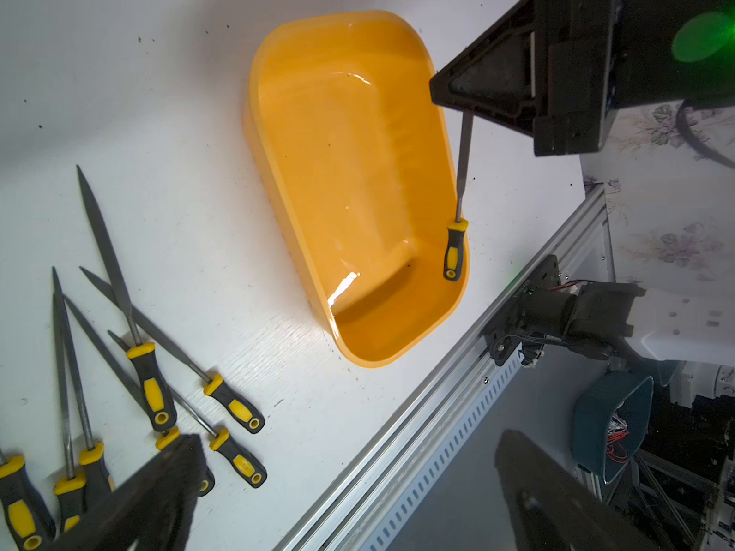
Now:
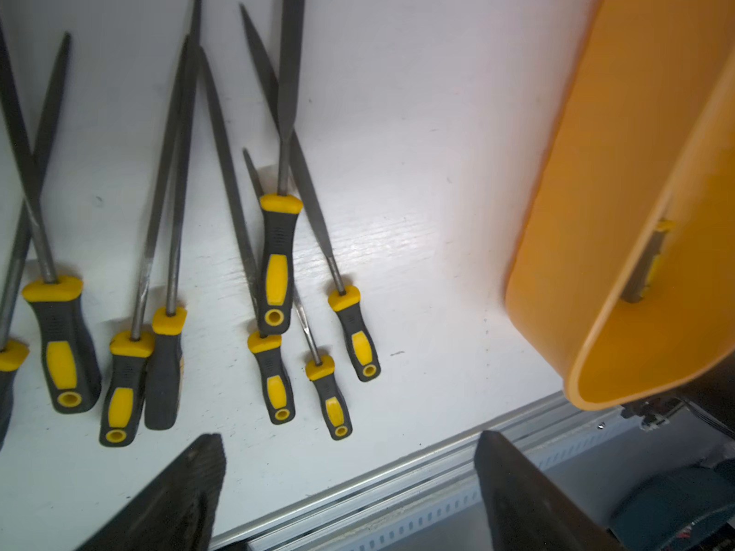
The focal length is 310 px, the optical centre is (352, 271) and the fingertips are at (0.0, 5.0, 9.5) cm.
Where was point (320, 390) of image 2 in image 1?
[225, 454]
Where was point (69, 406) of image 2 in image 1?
[33, 548]
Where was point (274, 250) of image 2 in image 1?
[146, 377]
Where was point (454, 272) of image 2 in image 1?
[289, 332]
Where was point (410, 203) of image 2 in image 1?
[231, 309]
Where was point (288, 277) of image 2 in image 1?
[160, 388]
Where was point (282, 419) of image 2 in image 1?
[205, 489]
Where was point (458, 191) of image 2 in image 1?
[260, 288]
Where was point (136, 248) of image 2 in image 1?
[56, 418]
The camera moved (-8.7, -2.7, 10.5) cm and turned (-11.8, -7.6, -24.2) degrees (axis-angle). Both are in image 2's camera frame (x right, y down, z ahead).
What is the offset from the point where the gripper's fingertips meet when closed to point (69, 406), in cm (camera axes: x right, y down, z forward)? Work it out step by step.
In image 1: (33, 548)
Lens distortion: small, but non-square pixels can throw off triangulation
Depth ≈ 13.4 cm
Right of the camera ≈ -12.3 cm
Down from the camera ≈ 5.5 cm
Offset = (right, down, depth) − fingertips = (-12.3, 5.5, 13.4) − (0.0, 5.0, 9.5) = (-12.3, 0.5, 3.9) cm
Between the fingers? no
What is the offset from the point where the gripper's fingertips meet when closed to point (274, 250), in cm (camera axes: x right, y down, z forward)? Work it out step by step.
In image 1: (146, 377)
Lens distortion: small
Without the rotation = (146, 377) rotated by (11.8, 7.6, 24.2) degrees = (193, 231)
Parallax in x = 193 − 274 = -81 px
Pixels from centre = 193 − 352 = -159 px
Depth = (focal length × move right − pixels from centre × move ahead) / parallax = (310 × (-8.7) − (-159) × 10.5) / (-81) = (-2697 − (-1669.5)) / (-81) = -1027.5 / (-81) = 12.7 cm
Right of the camera = (x − centre x) × depth / focal length = (274 − 352) × 12.7 / 310 = -3.2 cm
Down from the camera = (y − centre y) × depth / focal length = (250 − 271) × 12.7 / 310 = -0.9 cm
Offset = (right, down, depth) − fingertips = (-3.2, -0.9, 12.7) − (0.0, 5.0, 9.5) = (-3.2, -5.9, 3.2) cm
Between the fingers? no
